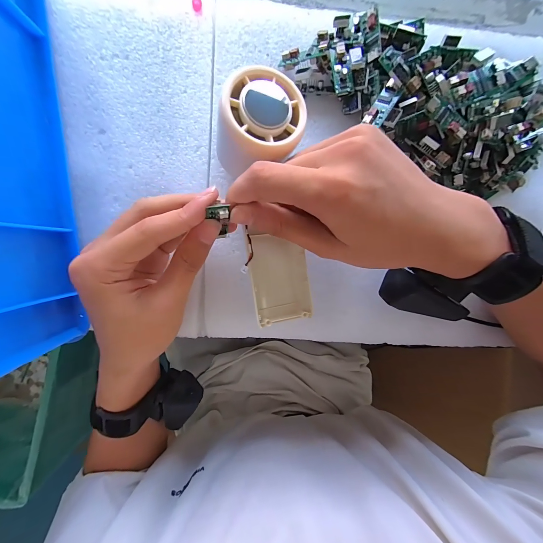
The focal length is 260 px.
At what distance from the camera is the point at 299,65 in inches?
7.88

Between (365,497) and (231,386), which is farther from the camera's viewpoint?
(231,386)

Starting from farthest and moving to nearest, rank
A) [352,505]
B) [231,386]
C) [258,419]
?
[231,386]
[258,419]
[352,505]

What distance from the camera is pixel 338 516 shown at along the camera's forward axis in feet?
0.60

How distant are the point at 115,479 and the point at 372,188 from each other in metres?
0.32

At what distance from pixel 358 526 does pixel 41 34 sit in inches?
16.59

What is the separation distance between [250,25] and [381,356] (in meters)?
0.54

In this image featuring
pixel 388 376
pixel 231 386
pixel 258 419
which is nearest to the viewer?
pixel 258 419

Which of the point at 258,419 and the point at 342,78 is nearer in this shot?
the point at 342,78

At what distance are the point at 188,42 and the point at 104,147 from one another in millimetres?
106

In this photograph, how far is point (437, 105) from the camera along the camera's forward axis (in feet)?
0.60

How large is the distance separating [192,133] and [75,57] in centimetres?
10.6

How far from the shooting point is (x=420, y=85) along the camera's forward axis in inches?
7.49

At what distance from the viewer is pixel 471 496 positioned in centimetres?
19.4

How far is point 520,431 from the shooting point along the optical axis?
0.21m

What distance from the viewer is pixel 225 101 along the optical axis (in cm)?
15.1

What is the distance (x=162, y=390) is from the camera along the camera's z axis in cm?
23.3

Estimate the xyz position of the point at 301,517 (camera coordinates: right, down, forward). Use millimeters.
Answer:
(21, 175, 183)

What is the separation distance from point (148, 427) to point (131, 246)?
22.7 cm

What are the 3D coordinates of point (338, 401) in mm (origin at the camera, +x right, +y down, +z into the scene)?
(96, 187, 368)

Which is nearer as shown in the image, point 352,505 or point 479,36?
point 352,505

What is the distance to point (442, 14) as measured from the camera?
9.67 inches

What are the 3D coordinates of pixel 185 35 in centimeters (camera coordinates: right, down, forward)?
(-6.8, -18.6, 20.2)
